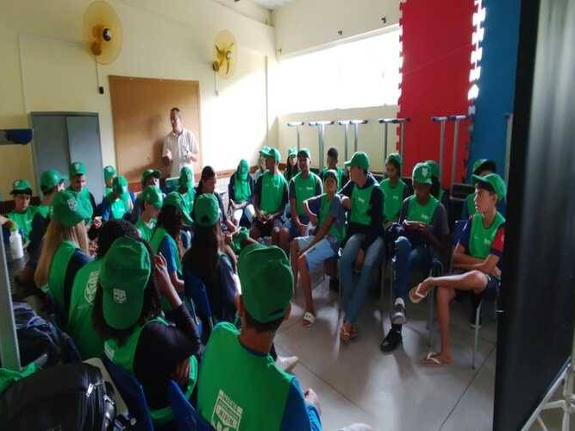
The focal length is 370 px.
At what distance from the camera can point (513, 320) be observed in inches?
36.1

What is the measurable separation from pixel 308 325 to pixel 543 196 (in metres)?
2.23

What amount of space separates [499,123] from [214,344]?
4.23 meters

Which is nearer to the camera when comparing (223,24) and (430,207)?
(430,207)

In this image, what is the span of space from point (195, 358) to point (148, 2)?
5501mm

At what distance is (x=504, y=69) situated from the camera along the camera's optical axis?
158 inches

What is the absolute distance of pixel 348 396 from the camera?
2158 millimetres

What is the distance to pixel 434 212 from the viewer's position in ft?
9.84

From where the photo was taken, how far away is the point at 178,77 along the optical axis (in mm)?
5779

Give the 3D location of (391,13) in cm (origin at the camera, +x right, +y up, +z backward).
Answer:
(144, 281, -525)

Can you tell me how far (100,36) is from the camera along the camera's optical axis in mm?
4568

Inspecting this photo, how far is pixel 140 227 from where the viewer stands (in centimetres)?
263

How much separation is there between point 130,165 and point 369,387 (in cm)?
457

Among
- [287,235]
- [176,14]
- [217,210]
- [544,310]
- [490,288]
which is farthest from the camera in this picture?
[176,14]

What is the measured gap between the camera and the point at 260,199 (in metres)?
4.28

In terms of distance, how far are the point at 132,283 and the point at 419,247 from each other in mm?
2391

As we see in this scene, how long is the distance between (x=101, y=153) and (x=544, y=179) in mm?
4984

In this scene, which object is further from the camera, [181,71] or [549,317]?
[181,71]

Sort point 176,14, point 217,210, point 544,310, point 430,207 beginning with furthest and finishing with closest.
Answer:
point 176,14 → point 430,207 → point 217,210 → point 544,310

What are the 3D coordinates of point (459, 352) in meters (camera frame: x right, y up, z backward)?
(1.15, -0.92, -2.56)

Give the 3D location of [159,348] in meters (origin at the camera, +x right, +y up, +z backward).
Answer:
(-0.41, -0.42, -1.15)

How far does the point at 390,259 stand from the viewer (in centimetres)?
335

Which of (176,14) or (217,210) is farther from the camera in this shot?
(176,14)
